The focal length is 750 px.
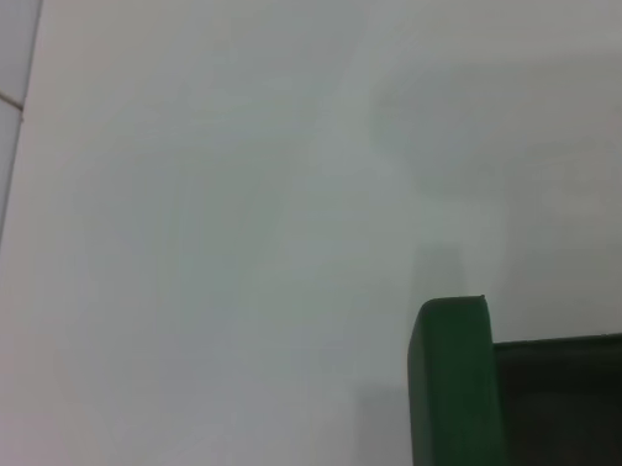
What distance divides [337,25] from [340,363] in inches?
6.17

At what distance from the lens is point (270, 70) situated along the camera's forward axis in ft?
1.18

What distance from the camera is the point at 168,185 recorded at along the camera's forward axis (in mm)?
367

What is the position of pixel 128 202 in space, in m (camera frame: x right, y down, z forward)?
(-0.092, -0.015, 0.376)

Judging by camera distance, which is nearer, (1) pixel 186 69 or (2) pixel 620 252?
(2) pixel 620 252

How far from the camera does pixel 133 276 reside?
1.177ft

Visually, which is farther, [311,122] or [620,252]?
[311,122]

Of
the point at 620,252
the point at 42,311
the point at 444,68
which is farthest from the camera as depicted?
the point at 42,311

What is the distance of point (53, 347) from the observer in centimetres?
36.6

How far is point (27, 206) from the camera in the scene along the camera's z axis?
16.10 inches

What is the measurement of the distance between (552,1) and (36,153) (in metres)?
0.28

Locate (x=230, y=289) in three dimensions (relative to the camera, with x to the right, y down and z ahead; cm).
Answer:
(-3.6, 2.5, 33.0)

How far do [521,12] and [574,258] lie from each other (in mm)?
105

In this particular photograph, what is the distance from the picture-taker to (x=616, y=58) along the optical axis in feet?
0.93

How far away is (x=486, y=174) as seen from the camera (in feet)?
0.95

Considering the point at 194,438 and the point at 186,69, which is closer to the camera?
the point at 194,438

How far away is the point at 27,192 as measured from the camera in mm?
413

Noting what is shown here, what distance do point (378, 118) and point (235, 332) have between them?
0.361 feet

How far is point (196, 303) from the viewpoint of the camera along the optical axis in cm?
33.5

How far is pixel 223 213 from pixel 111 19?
15.7 centimetres

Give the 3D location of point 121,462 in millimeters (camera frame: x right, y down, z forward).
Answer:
(-82, 100, 324)

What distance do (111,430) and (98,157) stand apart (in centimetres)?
14.6

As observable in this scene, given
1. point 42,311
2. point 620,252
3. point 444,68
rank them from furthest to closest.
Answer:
point 42,311, point 444,68, point 620,252
